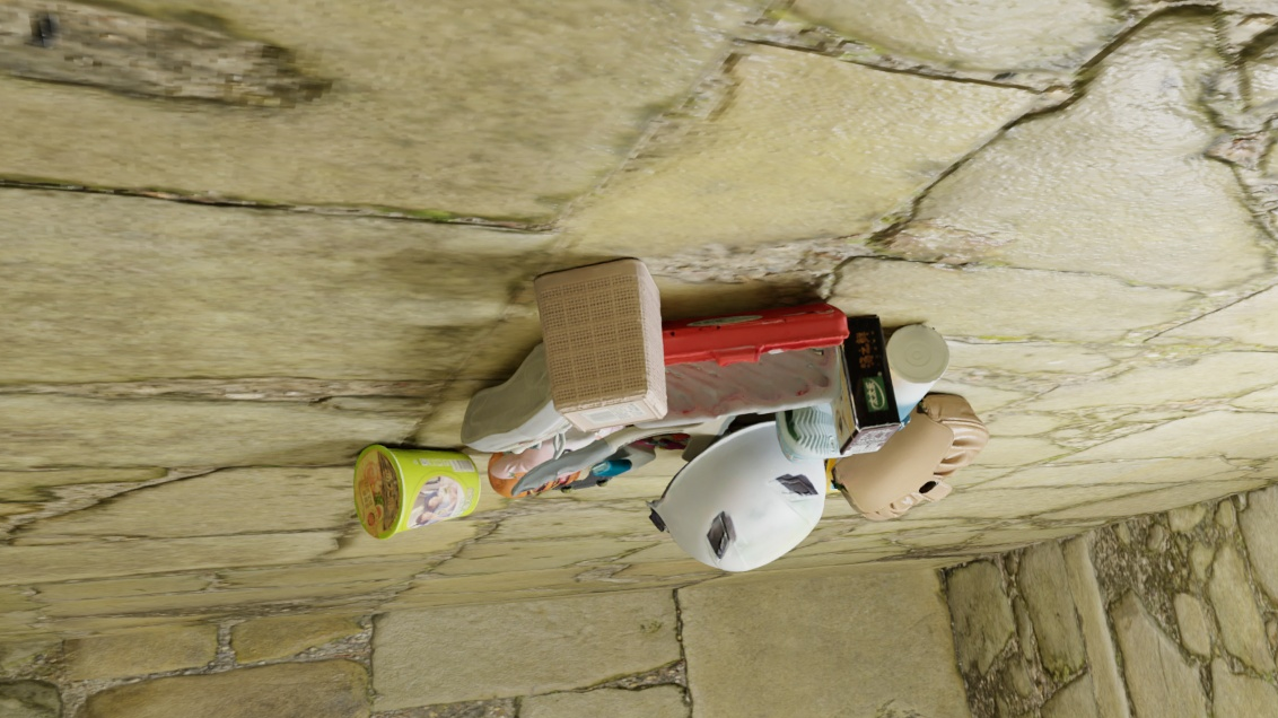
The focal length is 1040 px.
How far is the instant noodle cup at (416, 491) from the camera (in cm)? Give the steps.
Edges: (353, 491), (480, 491)
Actual size ≈ 15.4 cm
Size in the image = 480 - 353 = 127 px
Depth = focal length · actual size / size in the image = 1040 · 15.4 / 127 = 126.1 cm
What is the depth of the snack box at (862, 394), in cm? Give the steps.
Edges: (850, 316), (873, 452)
Actual size ≈ 13.5 cm
Size in the image = √((873 - 850)² + (452 - 316)²) = 138 px
Depth = focal length · actual size / size in the image = 1040 · 13.5 / 138 = 101.7 cm
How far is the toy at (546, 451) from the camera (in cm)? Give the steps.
Edges: (487, 471), (624, 427)
Actual size ≈ 16.5 cm
Size in the image = √((624 - 487)² + (471 - 427)²) = 144 px
Depth = focal length · actual size / size in the image = 1040 · 16.5 / 144 = 119.2 cm
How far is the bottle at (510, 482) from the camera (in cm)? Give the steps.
Edges: (489, 458), (578, 480)
Actual size ≈ 11.7 cm
Size in the image = √((578 - 489)² + (480 - 458)²) = 92 px
Depth = focal length · actual size / size in the image = 1040 · 11.7 / 92 = 132.3 cm
